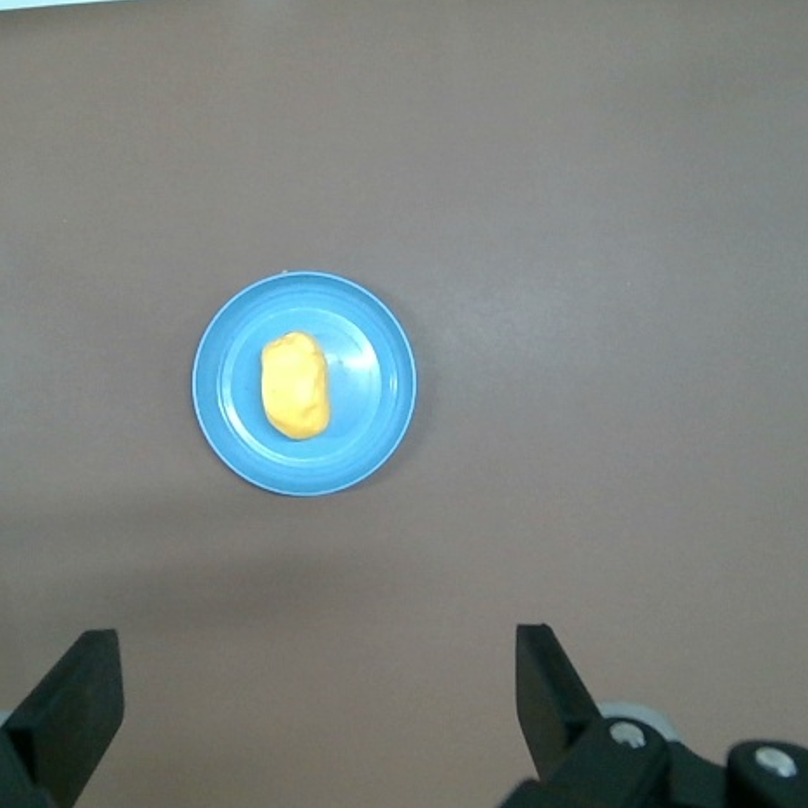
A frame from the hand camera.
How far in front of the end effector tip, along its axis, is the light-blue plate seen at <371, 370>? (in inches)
17.6

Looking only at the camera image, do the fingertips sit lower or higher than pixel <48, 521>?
lower

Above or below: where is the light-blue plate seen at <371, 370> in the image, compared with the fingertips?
above

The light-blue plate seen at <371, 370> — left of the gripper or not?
no

